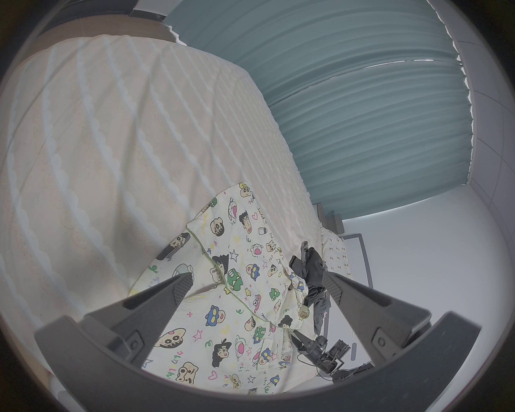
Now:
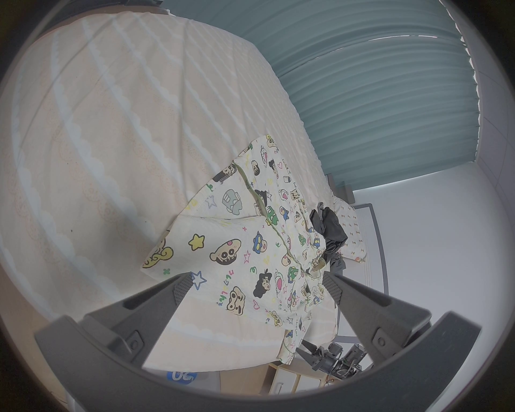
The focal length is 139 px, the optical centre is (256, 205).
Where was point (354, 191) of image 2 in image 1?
[343, 221]
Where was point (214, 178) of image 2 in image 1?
[158, 256]
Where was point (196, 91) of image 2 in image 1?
[150, 143]
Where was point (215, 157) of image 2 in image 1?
[163, 231]
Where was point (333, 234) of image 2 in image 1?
[315, 279]
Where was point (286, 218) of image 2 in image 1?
[256, 275]
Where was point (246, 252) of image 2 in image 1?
[196, 332]
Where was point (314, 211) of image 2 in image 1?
[294, 257]
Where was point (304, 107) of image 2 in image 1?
[295, 137]
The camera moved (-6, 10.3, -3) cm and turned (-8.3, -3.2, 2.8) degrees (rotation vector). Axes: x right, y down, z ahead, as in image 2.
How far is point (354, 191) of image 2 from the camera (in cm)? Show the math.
Same point in image 1: (343, 221)
Lens distortion: too large to triangulate
Depth ≈ 170.9 cm
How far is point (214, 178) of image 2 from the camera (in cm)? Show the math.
Same point in image 1: (158, 256)
Lens distortion: too large to triangulate
Depth ≈ 22.1 cm
